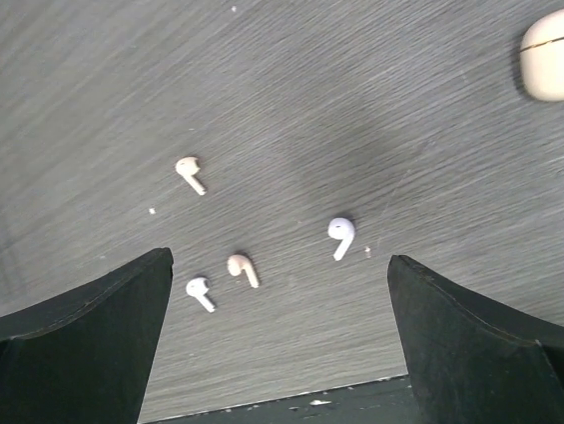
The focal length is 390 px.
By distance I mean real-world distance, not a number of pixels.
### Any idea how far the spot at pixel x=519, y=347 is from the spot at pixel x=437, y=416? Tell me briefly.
roughly 47 mm

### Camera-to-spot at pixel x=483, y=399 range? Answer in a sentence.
The camera is 78 mm from the spot at pixel x=483, y=399.

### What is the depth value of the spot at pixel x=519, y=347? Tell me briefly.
Close to 66 mm.

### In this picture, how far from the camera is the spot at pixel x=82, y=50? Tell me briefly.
Around 329 mm.

